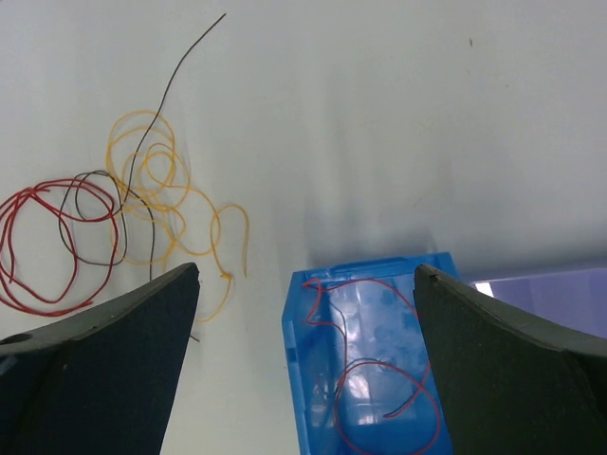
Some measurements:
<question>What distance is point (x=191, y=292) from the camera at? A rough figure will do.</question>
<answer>14 cm</answer>
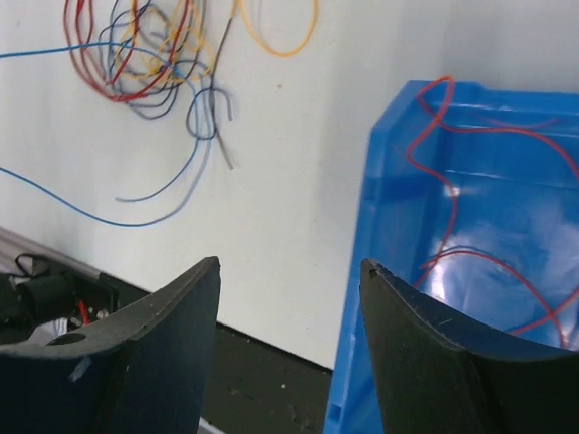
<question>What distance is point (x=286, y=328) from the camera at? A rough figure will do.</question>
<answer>38 cm</answer>
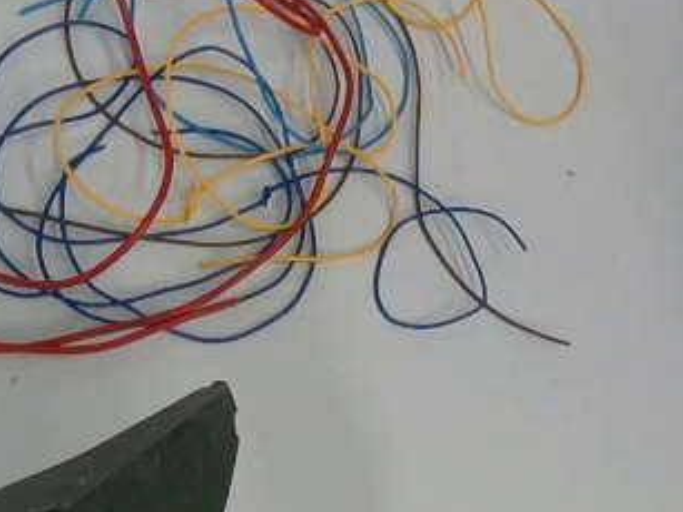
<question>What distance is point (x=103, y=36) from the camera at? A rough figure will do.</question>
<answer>39 cm</answer>
